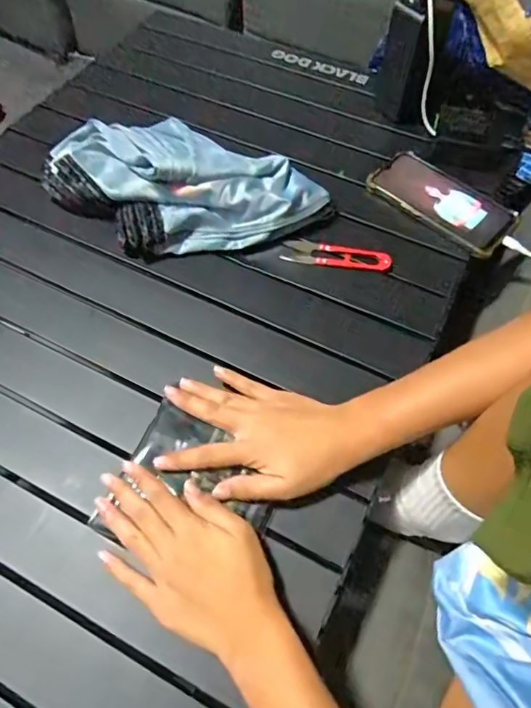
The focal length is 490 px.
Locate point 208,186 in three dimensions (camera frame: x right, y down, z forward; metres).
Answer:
(-0.060, -0.178, 0.523)

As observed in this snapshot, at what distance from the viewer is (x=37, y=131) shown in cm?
64.3

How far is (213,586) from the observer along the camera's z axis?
338 millimetres

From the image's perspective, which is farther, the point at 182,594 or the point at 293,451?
the point at 293,451

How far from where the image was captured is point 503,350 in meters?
0.354

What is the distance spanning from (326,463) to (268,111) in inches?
20.17

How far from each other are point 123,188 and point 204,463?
0.314m

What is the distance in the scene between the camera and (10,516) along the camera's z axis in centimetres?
39.3

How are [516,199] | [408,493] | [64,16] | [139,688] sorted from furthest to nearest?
[64,16] > [516,199] > [408,493] > [139,688]

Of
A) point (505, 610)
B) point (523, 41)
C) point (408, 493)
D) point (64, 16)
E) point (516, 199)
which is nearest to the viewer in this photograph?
point (505, 610)

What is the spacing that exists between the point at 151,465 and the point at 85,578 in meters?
0.095

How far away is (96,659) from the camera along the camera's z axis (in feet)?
1.136

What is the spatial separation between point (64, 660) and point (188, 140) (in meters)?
0.506

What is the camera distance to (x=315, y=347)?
0.480m

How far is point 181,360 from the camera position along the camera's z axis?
0.470 meters

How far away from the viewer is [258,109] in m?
0.675

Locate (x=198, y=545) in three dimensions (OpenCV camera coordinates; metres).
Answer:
(-0.049, 0.139, 0.357)

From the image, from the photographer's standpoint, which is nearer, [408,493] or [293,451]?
[293,451]

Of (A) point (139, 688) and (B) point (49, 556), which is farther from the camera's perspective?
(B) point (49, 556)

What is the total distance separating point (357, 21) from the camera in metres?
1.003

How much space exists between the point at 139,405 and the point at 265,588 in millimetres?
195

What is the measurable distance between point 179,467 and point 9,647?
0.169m

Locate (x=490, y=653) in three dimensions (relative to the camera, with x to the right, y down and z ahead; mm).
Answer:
(170, 227, 372)
